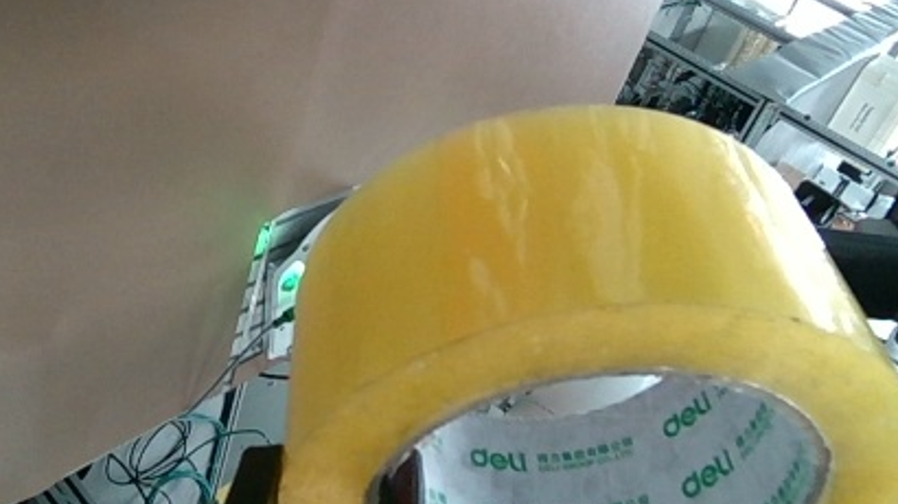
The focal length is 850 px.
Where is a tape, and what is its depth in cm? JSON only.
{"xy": [726, 450], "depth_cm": 17.6}
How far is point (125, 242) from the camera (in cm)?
75.3
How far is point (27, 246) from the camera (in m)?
0.670
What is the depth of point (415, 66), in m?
0.943
